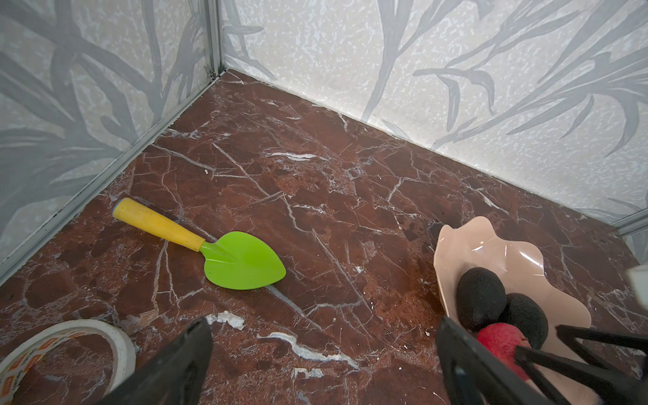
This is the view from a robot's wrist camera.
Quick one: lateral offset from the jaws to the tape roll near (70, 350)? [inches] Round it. Left 9in
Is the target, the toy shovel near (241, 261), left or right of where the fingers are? Left
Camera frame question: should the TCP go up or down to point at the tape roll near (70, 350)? Down
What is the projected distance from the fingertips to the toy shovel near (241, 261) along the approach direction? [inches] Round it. 7in
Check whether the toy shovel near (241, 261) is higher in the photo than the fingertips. Yes
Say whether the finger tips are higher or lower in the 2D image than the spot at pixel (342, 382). Higher
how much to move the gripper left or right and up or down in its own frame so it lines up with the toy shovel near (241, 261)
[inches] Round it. Left 4in, down 4in
